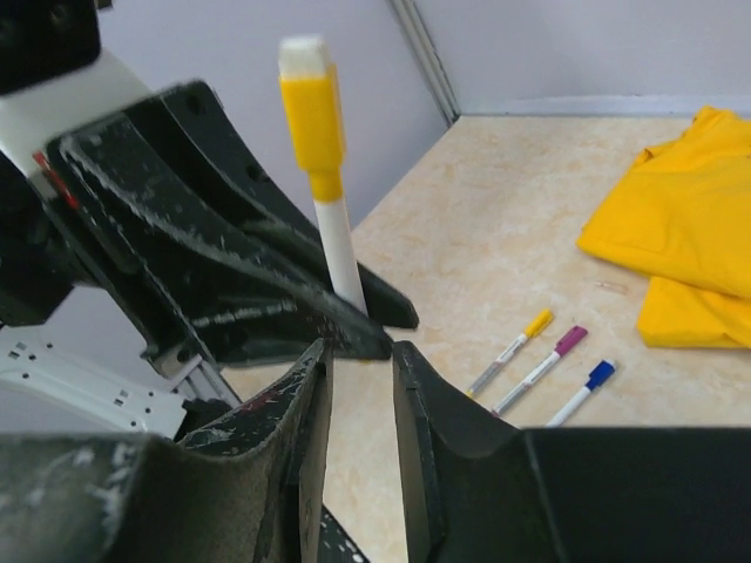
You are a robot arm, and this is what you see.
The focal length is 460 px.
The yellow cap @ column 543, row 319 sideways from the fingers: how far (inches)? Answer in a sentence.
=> Taken left-right from the claw, the yellow cap @ column 543, row 319 is located 7.8 in to the right.
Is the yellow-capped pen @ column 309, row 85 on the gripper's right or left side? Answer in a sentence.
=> To center on the yellow-capped pen @ column 309, row 85, the arm must translate left.
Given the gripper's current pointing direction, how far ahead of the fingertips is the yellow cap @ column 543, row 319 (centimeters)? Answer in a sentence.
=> Along the gripper's pointing direction, the yellow cap @ column 543, row 319 lies ahead of the fingertips by 23.0 cm.
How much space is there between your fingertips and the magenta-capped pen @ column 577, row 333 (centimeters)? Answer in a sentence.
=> Right now, the magenta-capped pen @ column 577, row 333 is 41.3 cm from the gripper tips.
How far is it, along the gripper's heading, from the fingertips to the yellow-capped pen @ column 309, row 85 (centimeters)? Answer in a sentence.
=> Moving straight along its axis, the tool tip reaches the level of the yellow-capped pen @ column 309, row 85 after 2.6 cm.
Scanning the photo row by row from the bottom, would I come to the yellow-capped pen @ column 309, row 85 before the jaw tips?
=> No.
